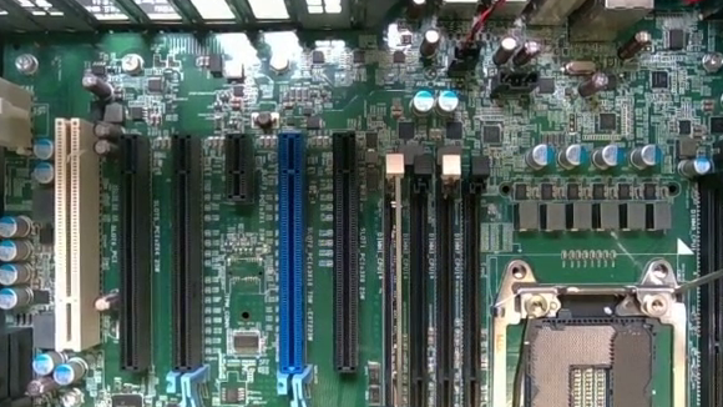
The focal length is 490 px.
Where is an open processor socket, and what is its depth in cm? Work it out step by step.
Pixel: (586, 370)
Edge pixels: (491, 385), (687, 383)
Size in the image = √((687 - 491)² + (385 - 383)²) = 196 px
Real size ≈ 7.8 cm
Distance = focal length · real size / size in the image = 490 · 7.8 / 196 = 19.5 cm
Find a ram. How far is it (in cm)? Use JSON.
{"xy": [398, 307], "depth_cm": 18.7}
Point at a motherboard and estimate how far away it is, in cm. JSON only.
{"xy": [249, 307], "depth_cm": 19.3}
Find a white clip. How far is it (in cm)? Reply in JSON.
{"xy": [395, 164], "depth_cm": 17.4}
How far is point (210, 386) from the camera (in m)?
0.19
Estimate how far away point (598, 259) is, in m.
0.19
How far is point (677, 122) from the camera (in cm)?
19.2
